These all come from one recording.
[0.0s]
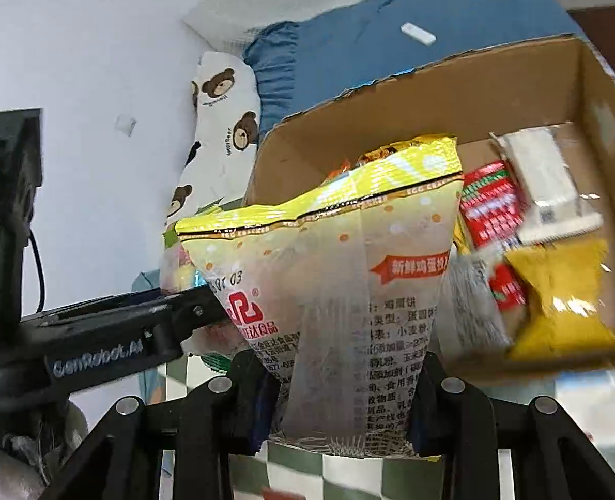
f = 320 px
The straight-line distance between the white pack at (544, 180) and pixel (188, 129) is 1.356 m.
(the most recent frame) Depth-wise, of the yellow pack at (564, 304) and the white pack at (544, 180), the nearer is the yellow pack.
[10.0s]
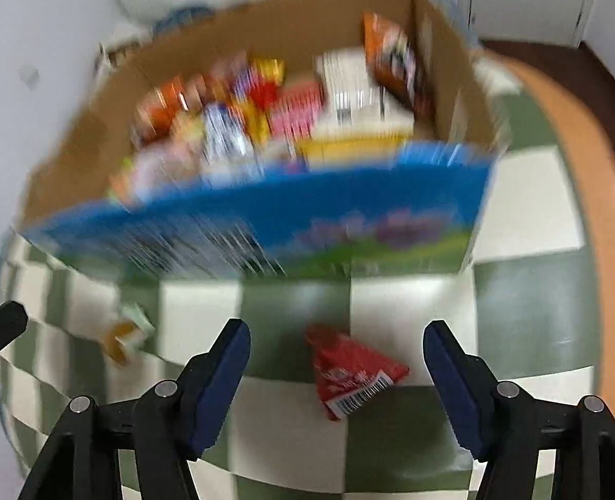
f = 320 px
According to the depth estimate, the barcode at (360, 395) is 0.173 m from the camera.
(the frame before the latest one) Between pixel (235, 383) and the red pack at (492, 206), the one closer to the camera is pixel (235, 383).
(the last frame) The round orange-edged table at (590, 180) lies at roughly 0.156 m from the camera.
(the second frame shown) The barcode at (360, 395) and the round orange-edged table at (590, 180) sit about 0.215 m from each other.
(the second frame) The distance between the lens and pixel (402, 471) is 0.157 m.
